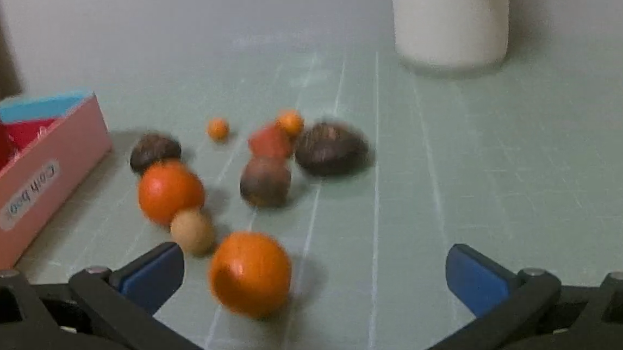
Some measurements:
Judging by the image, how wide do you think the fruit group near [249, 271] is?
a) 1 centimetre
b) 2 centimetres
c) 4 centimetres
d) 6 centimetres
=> c
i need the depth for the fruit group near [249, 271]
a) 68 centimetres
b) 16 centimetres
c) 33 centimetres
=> b
